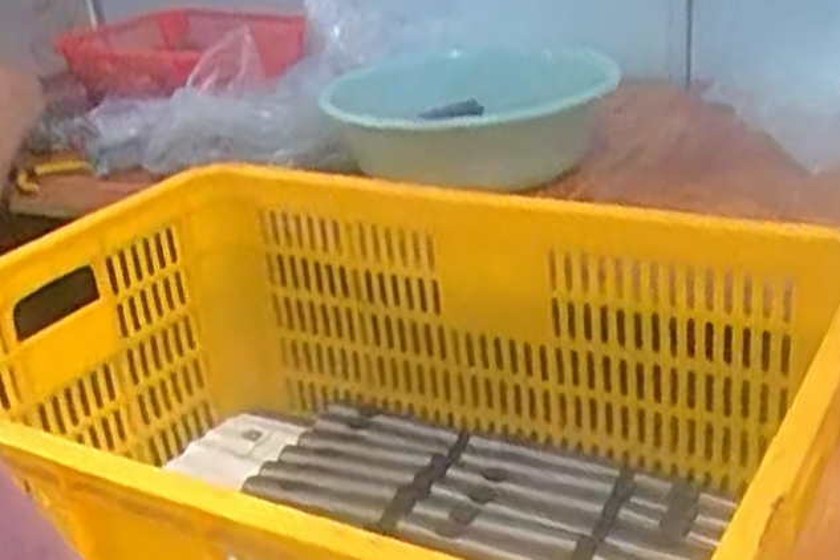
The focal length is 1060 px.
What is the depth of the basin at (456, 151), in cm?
106.5
